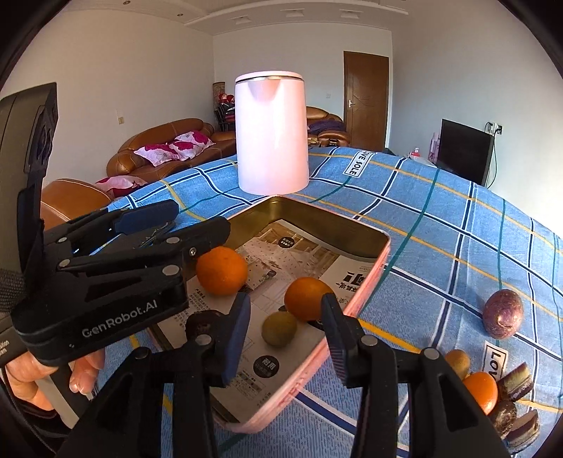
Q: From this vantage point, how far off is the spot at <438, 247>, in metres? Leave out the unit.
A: 0.236
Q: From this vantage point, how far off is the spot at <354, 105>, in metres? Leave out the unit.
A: 3.391
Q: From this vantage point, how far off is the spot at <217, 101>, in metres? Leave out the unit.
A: 3.401
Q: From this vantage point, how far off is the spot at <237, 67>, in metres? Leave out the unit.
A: 3.147
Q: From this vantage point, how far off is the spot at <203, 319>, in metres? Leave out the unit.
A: 0.141
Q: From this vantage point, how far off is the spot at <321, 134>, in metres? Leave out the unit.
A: 2.922
